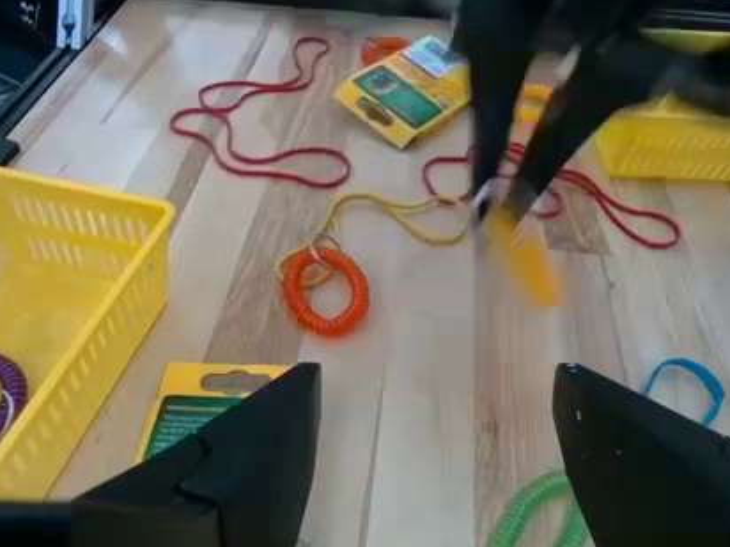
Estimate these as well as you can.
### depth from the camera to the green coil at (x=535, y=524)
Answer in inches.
The green coil at (x=535, y=524) has a depth from the camera of 9.2 inches.

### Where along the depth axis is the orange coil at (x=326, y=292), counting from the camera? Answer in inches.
The camera is separated from the orange coil at (x=326, y=292) by 12.4 inches.

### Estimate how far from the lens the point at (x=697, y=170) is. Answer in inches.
The camera is separated from the point at (x=697, y=170) by 14.8 inches.

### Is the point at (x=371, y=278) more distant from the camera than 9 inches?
yes

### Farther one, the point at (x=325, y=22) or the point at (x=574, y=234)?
Of the pair the point at (x=325, y=22) and the point at (x=574, y=234), the one farther out is the point at (x=325, y=22).

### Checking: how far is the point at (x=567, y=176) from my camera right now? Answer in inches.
The point at (x=567, y=176) lies at roughly 15.2 inches from the camera.

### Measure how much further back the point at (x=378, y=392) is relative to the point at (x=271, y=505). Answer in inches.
The front-to-back separation from the point at (x=271, y=505) back to the point at (x=378, y=392) is 7.9 inches.

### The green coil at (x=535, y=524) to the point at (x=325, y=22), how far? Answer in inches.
distance from the green coil at (x=535, y=524) to the point at (x=325, y=22) is roughly 17.9 inches

